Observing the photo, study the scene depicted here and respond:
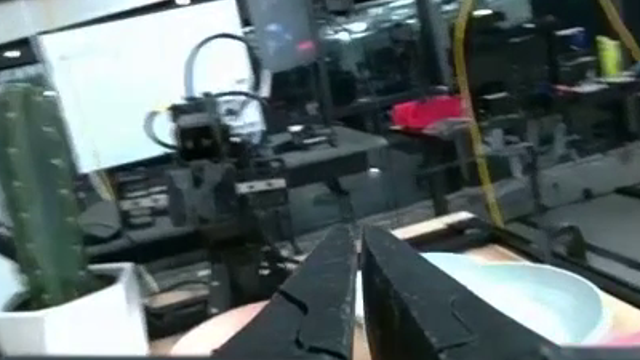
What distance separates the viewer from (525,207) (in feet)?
11.083

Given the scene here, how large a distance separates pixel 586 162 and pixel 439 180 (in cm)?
134.3

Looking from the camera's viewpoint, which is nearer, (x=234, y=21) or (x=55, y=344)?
(x=55, y=344)

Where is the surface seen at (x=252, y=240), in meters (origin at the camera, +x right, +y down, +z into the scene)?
(-0.096, 0.085, 0.736)

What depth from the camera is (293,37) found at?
1.142 meters

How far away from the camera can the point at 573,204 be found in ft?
10.724

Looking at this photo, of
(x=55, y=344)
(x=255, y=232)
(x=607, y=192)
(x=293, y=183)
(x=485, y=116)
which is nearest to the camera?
(x=55, y=344)

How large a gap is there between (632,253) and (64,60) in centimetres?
342.2

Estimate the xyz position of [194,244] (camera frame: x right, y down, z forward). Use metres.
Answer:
(-0.252, 0.127, 1.046)

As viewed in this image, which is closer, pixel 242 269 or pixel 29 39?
pixel 242 269

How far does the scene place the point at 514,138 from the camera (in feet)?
10.729

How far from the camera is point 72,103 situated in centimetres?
334.8

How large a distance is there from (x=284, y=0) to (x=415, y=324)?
1.193 metres

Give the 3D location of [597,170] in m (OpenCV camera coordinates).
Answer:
(1.866, -0.068, 3.523)

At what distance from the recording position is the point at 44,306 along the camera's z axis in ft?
1.700

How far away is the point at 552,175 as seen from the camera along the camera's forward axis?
3507 mm

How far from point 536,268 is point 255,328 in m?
0.476

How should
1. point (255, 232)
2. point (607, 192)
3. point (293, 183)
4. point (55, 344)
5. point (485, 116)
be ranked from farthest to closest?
point (607, 192)
point (485, 116)
point (293, 183)
point (255, 232)
point (55, 344)

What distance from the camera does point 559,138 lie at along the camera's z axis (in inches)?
129.94

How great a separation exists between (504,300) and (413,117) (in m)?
2.246

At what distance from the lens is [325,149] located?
1.098m

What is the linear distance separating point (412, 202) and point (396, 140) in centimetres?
65.4
